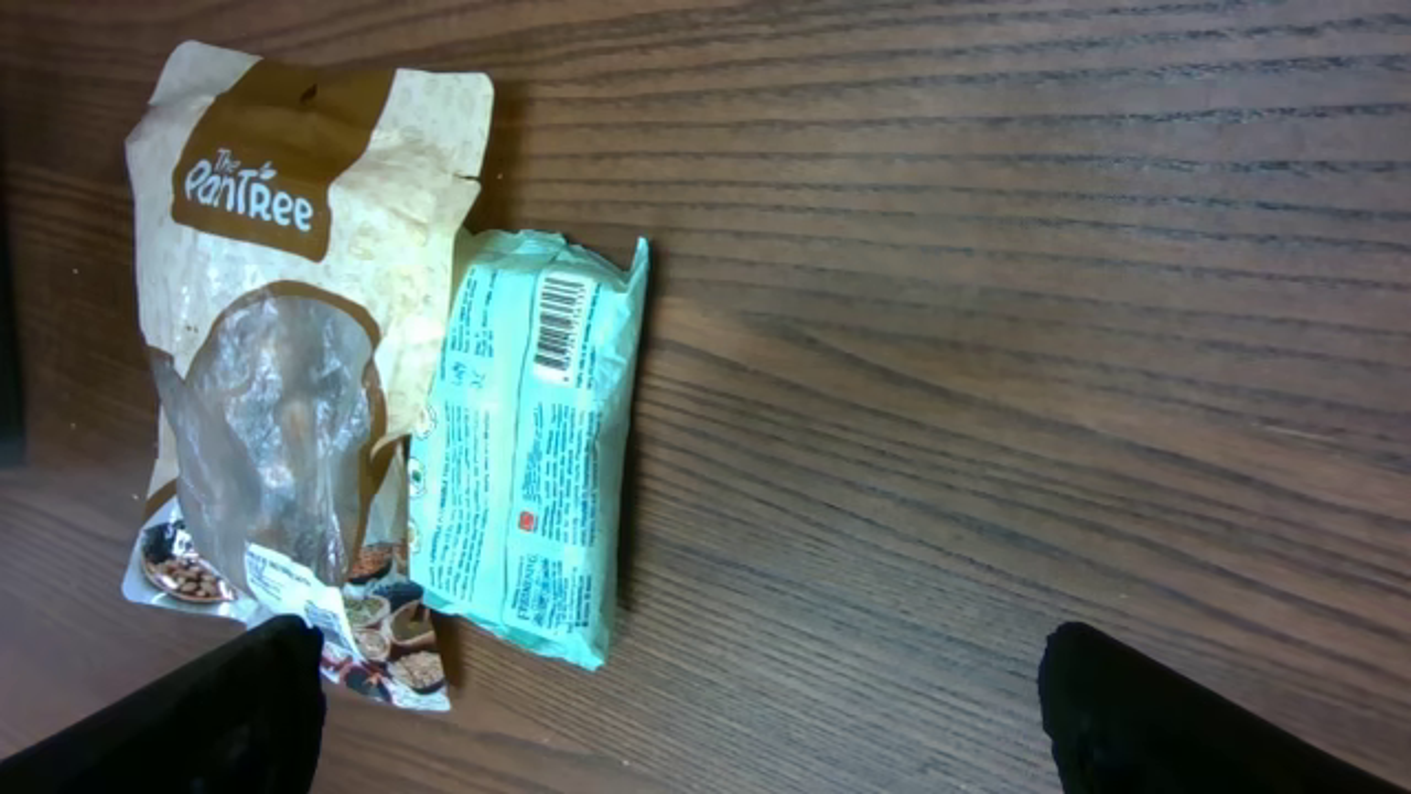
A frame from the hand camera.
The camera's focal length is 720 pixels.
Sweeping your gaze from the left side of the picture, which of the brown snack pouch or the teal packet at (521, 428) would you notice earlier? the brown snack pouch
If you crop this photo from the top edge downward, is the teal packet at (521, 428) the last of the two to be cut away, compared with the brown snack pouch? yes
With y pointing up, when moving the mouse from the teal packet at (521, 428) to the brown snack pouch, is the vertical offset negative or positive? positive
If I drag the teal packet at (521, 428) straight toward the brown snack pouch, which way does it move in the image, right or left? left
